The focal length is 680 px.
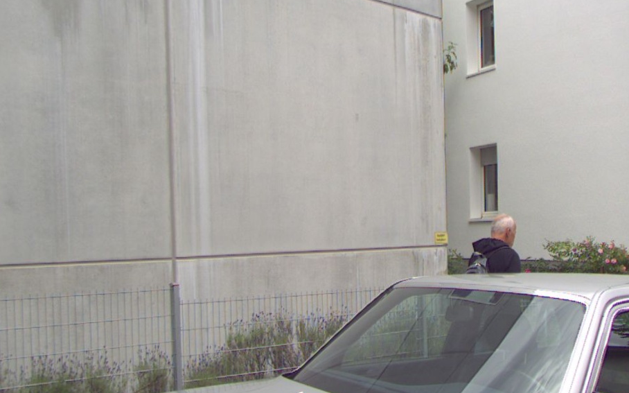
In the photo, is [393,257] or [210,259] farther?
[393,257]

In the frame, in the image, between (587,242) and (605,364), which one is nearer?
(605,364)

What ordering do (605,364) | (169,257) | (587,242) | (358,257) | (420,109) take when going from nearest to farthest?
(605,364)
(169,257)
(358,257)
(420,109)
(587,242)

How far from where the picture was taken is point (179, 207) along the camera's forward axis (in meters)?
6.59

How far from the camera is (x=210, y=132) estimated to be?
6844mm

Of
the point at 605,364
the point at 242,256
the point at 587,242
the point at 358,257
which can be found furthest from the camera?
the point at 587,242

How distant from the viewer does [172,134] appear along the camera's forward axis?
21.6 ft

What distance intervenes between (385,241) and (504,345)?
4.92m

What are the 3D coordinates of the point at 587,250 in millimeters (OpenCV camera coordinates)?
(4498, 858, 11168)

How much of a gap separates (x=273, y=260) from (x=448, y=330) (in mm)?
3863

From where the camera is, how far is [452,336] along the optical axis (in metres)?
3.50

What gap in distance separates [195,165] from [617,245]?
8.53 meters

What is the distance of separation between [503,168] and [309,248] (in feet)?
26.2

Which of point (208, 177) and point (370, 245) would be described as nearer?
point (208, 177)

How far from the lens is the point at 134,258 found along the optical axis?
250 inches

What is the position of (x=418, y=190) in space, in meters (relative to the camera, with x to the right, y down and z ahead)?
(1.34, -0.08, 8.85)

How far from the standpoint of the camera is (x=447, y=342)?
3.63m

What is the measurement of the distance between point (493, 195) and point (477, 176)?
1072mm

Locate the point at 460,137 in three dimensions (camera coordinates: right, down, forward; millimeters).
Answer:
(3337, -1276, 15667)

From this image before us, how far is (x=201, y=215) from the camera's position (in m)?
6.75

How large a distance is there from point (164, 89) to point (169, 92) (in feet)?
0.18

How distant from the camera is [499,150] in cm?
1459

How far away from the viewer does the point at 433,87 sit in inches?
362
